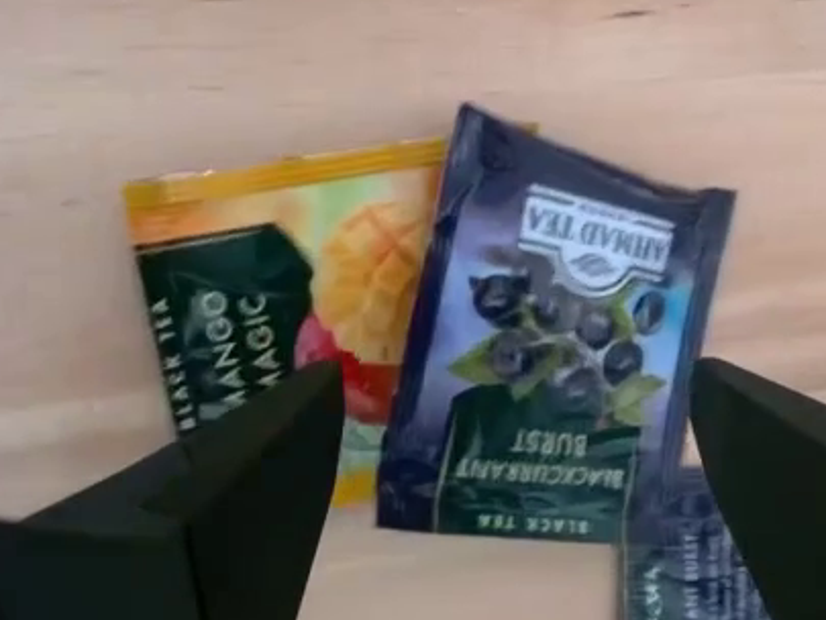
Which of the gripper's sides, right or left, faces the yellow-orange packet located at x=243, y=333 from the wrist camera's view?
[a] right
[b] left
b
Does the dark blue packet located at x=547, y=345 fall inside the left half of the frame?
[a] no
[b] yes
a
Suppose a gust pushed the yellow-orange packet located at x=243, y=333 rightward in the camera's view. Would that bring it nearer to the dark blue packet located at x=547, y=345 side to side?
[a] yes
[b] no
a
